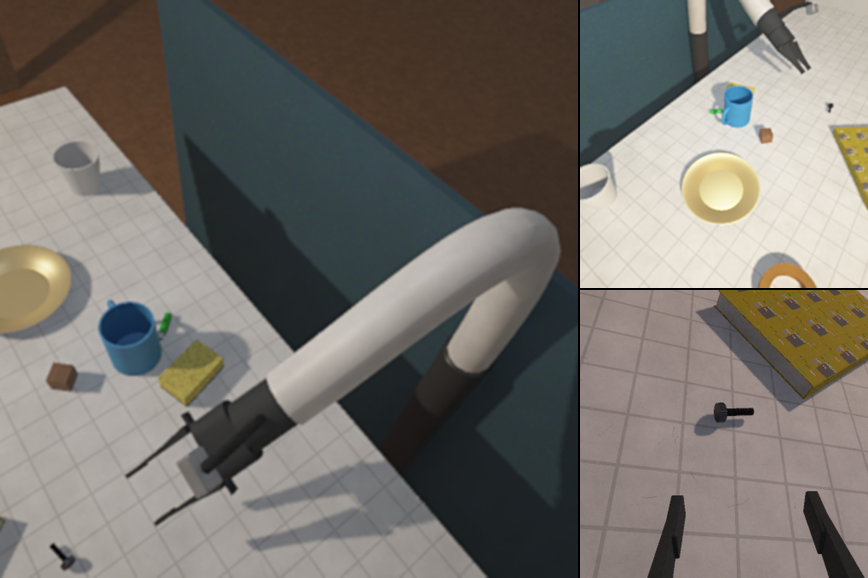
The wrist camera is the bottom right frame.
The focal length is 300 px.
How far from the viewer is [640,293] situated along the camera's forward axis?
14.08 inches

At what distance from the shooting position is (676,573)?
0.698ft

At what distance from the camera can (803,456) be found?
302 mm

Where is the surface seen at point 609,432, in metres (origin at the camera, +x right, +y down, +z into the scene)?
(-0.097, -0.001, 0.253)

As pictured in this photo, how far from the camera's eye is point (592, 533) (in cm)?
21.0

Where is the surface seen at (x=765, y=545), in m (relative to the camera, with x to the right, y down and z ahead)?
(0.034, 0.090, 0.243)

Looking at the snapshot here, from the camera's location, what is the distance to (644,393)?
28.4cm

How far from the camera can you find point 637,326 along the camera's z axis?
32.8 centimetres

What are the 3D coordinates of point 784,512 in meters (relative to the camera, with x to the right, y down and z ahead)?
(0.053, 0.069, 0.263)

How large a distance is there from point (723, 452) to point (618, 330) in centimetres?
17.4

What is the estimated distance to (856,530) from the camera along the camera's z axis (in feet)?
0.903

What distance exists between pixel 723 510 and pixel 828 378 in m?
0.201

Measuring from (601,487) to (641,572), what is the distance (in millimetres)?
69

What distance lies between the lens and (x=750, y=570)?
0.229 meters

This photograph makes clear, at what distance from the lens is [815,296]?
1.421 ft
